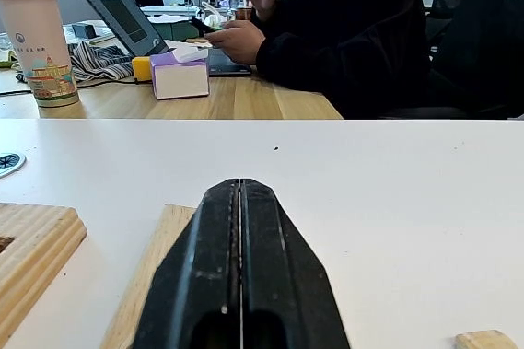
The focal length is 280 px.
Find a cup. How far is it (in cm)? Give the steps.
Position in the image: (35, 40)
Edge pixels: (12, 48), (61, 26)
Apparent span = √((61 − 12)² + (48 − 26)²) = 54 px
Physical span ≈ 7.6 cm
Distance from the camera = focal length × physical span ÷ apparent span = 280 × 7.6 ÷ 54 = 39.4 cm
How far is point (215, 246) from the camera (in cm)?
6.3
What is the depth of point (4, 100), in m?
0.488
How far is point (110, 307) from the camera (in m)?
0.159
